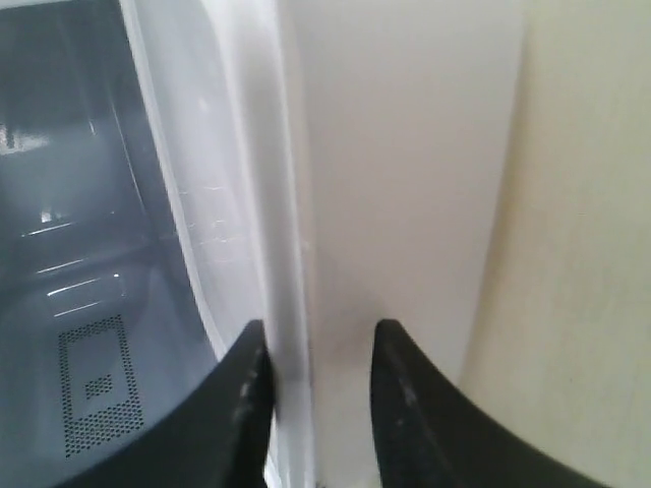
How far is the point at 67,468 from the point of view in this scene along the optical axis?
35.5 cm

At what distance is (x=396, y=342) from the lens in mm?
103

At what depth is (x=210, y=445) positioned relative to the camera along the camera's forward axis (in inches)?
2.68

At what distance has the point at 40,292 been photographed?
47.0 centimetres

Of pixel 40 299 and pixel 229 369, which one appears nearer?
pixel 229 369

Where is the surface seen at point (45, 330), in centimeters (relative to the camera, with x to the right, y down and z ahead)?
(-24.8, 9.7, 45.1)

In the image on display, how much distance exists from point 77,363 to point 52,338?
41mm

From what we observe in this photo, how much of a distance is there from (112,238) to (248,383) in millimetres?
430

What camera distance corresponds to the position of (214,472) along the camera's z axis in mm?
61

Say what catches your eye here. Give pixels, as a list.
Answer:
- container (407,183)

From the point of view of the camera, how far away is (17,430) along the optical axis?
0.371 meters

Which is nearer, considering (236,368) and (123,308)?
(236,368)

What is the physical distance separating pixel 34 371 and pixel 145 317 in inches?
3.72

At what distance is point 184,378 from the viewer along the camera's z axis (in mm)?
412

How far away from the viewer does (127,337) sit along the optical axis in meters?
0.446

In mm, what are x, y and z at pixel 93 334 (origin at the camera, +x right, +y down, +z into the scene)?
(-205, 100, 449)

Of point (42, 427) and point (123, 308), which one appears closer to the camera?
point (42, 427)

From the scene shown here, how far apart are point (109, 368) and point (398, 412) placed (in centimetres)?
39.5
